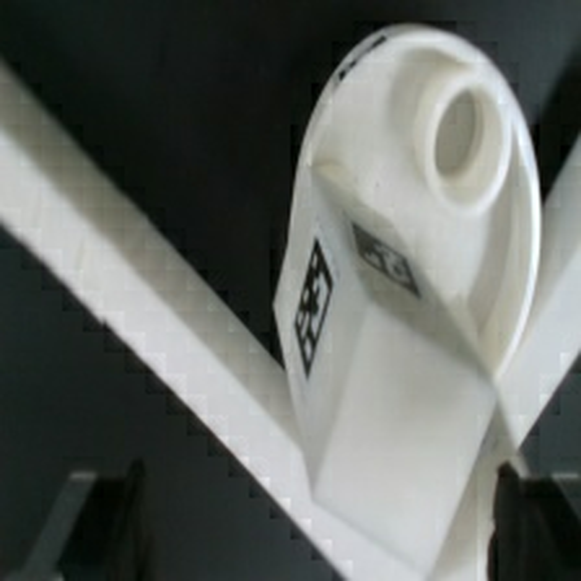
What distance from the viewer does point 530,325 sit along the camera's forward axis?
6.90 inches

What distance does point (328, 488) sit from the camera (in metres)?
0.105

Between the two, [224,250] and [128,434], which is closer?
[224,250]

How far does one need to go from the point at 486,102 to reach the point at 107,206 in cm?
16.6

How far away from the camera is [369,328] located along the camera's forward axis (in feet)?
0.312

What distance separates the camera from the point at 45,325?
0.720 ft

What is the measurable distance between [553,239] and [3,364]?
0.914 feet

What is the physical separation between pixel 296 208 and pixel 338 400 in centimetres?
6.5

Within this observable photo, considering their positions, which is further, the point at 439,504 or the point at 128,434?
the point at 128,434

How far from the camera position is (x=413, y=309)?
104 mm

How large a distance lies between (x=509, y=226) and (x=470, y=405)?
107mm

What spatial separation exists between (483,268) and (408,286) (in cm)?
9.6

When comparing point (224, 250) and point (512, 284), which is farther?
point (224, 250)

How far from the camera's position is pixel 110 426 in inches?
9.11

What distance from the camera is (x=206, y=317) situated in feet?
0.639

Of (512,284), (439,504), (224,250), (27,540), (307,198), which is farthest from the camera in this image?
(27,540)

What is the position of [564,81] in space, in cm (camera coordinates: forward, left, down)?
(18.0, -11.8, -5.0)

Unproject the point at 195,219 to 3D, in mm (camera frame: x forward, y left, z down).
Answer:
(202, 49, -19)

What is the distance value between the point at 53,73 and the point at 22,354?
0.091 metres

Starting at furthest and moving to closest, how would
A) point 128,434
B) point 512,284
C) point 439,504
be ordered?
point 128,434 > point 512,284 > point 439,504

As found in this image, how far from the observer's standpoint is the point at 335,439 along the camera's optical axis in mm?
102

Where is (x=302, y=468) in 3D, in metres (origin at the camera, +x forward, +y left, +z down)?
(0.195, -0.004, 0.049)

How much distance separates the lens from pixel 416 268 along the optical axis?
0.131m
